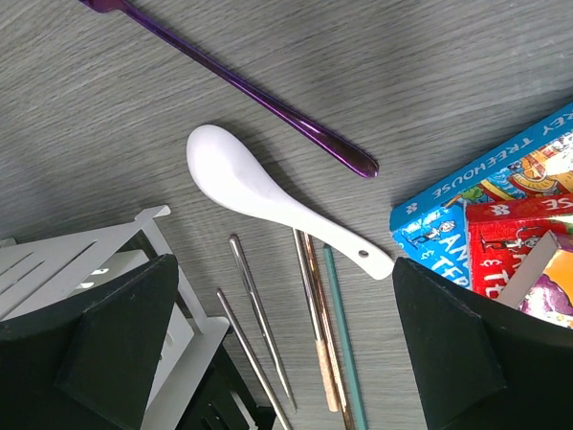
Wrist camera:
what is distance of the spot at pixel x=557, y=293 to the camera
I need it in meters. The spot at pixel x=557, y=293 sits about 0.138 meters away.
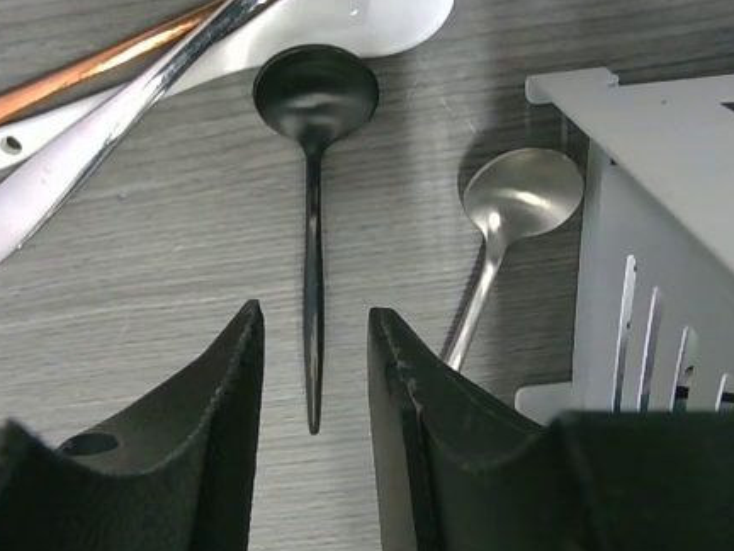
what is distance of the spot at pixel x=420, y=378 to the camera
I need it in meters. The spot at pixel x=420, y=378 sits about 0.102 meters away.
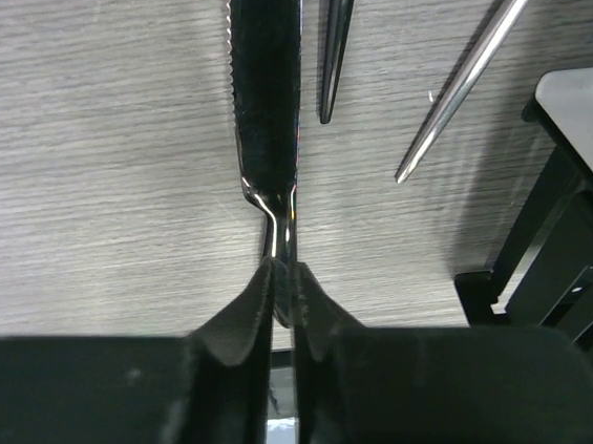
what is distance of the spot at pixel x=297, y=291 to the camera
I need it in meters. The spot at pixel x=297, y=291 sits about 0.110 meters away.
